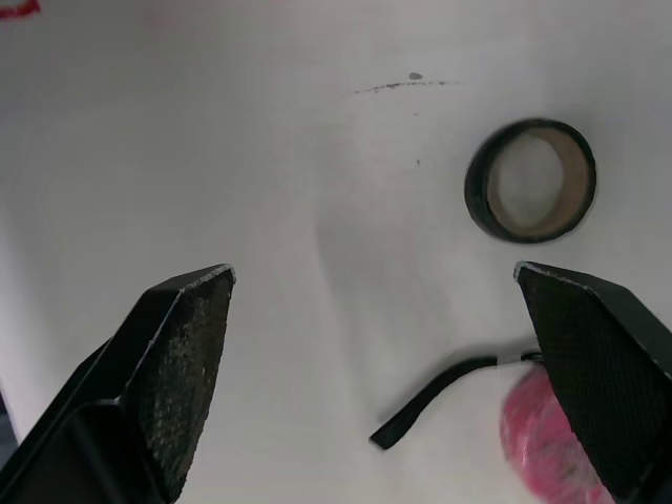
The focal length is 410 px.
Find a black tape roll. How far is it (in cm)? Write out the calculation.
Position in the image: (570, 146)
Edges: (465, 181), (595, 181)
Size in the image = 595 − 465 = 130 px
Real size ≈ 4.7 cm
Depth = focal length × real size / size in the image = 410 × 4.7 / 130 = 14.8 cm
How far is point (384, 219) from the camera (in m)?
0.144
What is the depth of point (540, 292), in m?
0.091
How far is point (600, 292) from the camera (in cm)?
7.2
